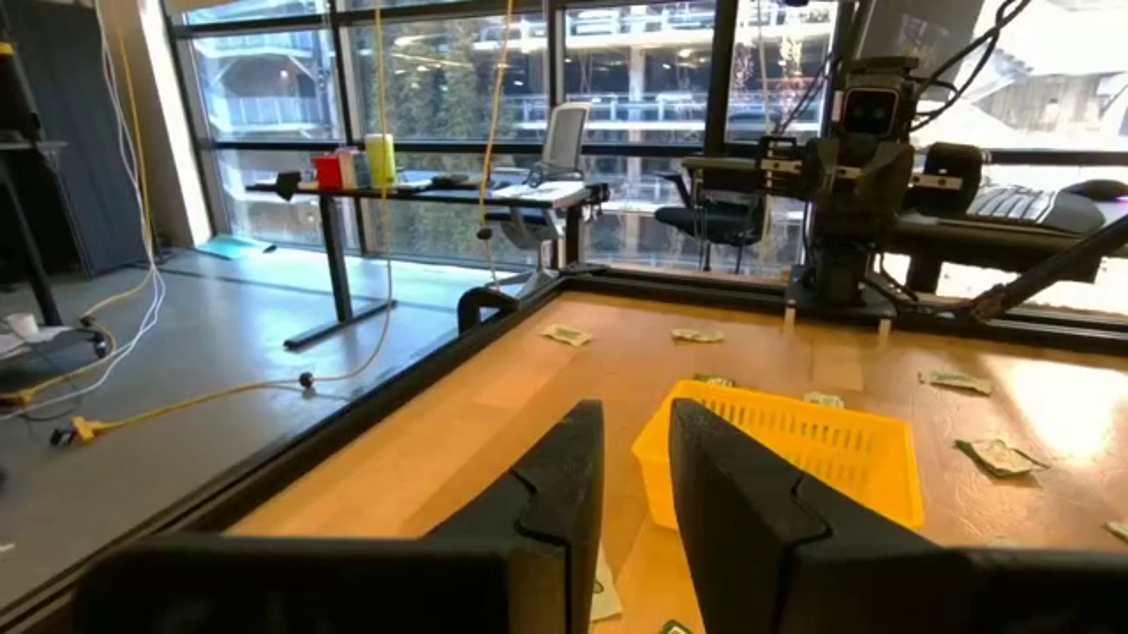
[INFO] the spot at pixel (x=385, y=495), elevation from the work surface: 0mm
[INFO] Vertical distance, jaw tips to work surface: 194mm
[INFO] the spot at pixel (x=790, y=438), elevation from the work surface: 33mm
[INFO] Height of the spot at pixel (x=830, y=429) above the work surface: 44mm
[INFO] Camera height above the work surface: 252mm
